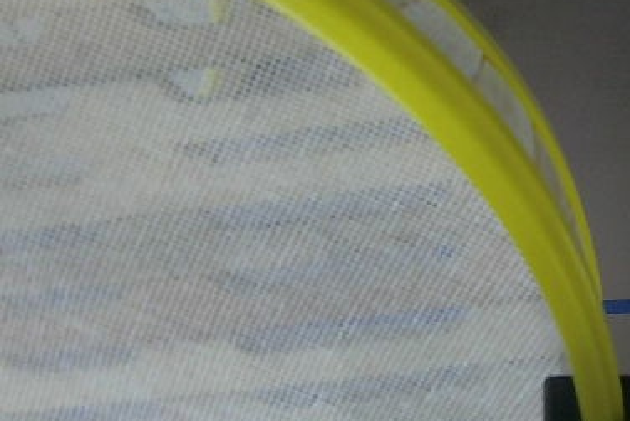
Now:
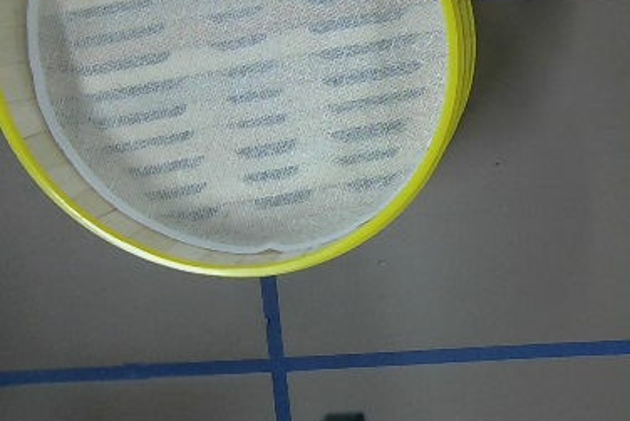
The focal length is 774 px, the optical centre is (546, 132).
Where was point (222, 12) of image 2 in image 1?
out of view
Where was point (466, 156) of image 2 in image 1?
hidden
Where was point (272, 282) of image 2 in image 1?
hidden
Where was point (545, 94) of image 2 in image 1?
hidden
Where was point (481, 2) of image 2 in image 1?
out of view
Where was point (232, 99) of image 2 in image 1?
out of view
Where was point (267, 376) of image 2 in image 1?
hidden
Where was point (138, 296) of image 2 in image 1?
out of view
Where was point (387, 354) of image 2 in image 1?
hidden
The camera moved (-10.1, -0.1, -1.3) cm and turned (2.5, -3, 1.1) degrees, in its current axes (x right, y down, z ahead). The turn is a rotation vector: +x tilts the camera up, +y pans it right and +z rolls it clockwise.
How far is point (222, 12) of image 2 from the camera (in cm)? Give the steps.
Match in image 1: out of view, so can't triangulate
Depth ≈ 38.4 cm
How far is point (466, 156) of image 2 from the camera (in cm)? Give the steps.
Match in image 1: hidden, so can't triangulate
Depth ≈ 48.9 cm
